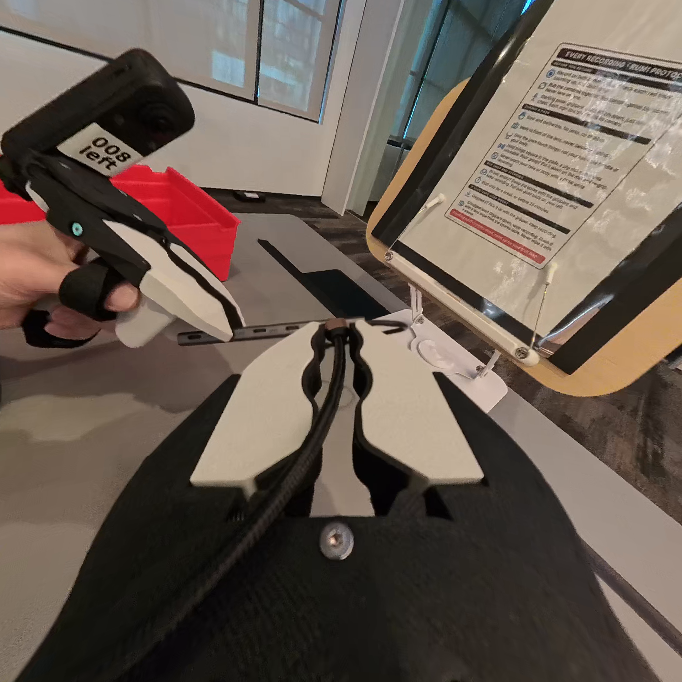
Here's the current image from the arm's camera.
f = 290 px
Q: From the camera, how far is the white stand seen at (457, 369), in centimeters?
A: Roughly 45.8 centimeters from the viewpoint.
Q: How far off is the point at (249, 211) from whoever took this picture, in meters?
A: Estimated at 2.642 meters.
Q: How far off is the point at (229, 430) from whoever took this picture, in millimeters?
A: Its depth is about 75 millimeters.
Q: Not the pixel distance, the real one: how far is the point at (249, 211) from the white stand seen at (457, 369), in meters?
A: Close to 2.718 meters.
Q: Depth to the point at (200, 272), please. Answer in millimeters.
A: Roughly 207 millimeters.
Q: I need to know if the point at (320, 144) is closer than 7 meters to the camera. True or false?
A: True
